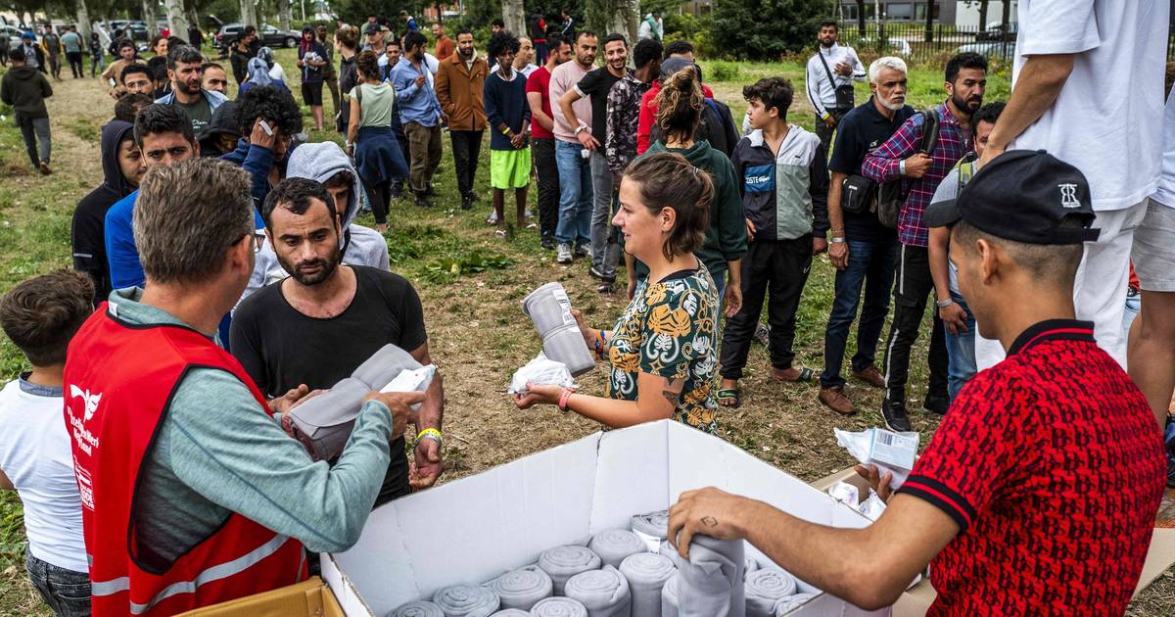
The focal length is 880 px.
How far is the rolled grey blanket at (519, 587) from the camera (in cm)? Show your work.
Opposite edges: (499, 600), (551, 578)
Physical size ≈ 15.7 cm
Size in pixels = √((551 - 499)² + (600 - 578)²) = 56 px
Distance from the camera = focal length × physical size / size in pixels = 880 × 15.7 / 56 = 246.7 cm
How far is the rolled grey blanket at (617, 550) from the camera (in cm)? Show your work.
Opposite edges: (597, 556), (635, 533)
Physical size ≈ 13.0 cm
Size in pixels = √((635 - 597)² + (556 - 533)²) = 44 px
Distance from the camera = focal length × physical size / size in pixels = 880 × 13.0 / 44 = 260.0 cm
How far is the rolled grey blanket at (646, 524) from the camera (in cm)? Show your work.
Opposite edges: (629, 524), (667, 524)
Physical size ≈ 12.0 cm
Size in pixels = 667 - 629 = 38 px
Distance from the camera = focal length × physical size / size in pixels = 880 × 12.0 / 38 = 277.9 cm
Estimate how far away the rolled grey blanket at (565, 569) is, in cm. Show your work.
Opposite edges: (553, 592), (599, 558)
Physical size ≈ 16.7 cm
Size in pixels = √((599 - 553)² + (592 - 558)²) = 57 px
Distance from the camera = focal length × physical size / size in pixels = 880 × 16.7 / 57 = 257.8 cm
